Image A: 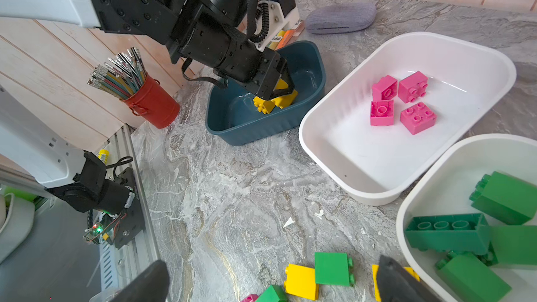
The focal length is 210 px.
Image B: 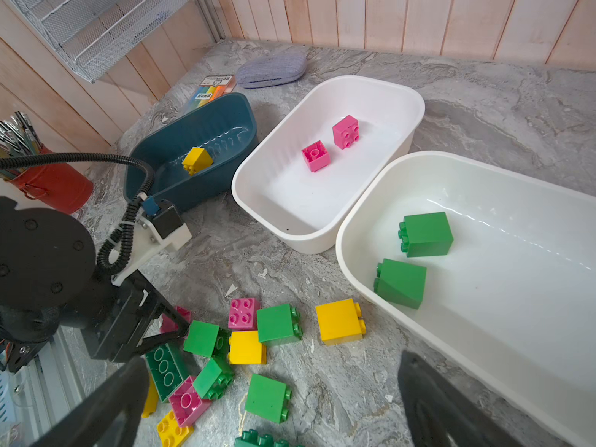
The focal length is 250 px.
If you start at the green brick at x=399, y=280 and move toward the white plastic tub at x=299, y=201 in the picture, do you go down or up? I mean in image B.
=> up
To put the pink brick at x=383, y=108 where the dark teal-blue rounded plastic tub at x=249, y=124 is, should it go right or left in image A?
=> left
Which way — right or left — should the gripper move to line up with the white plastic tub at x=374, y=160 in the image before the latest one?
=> right
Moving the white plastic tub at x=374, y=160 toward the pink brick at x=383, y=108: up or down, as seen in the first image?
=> up
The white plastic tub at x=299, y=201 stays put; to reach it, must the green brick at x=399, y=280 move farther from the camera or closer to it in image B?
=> farther
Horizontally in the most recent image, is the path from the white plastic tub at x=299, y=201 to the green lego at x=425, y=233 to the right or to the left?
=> right
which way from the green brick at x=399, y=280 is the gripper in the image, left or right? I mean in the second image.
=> left
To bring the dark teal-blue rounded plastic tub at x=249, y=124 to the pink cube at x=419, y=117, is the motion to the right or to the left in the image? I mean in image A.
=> right
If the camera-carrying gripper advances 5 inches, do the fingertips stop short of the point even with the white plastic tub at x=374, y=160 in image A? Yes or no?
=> Yes.
